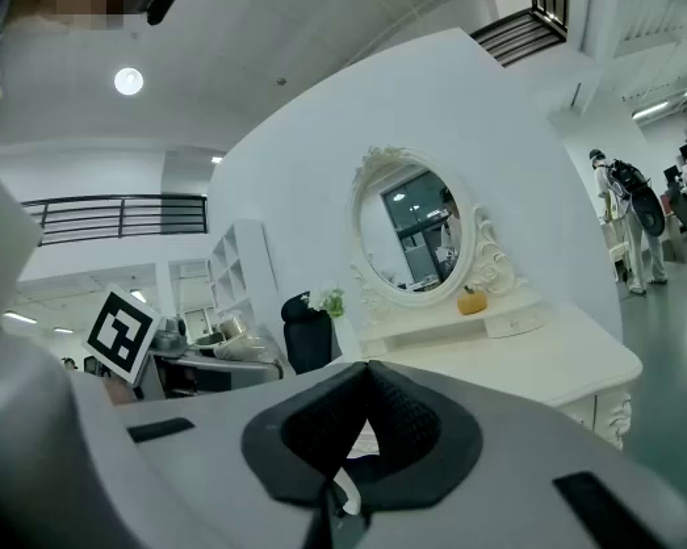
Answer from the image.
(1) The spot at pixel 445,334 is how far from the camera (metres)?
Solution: 0.668
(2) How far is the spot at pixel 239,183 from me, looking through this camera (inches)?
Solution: 80.1
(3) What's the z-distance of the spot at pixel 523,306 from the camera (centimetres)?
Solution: 41.1
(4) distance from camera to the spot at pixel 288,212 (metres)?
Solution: 1.408
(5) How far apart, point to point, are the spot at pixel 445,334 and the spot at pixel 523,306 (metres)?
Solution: 0.309
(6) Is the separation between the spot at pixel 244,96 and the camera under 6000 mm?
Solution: yes
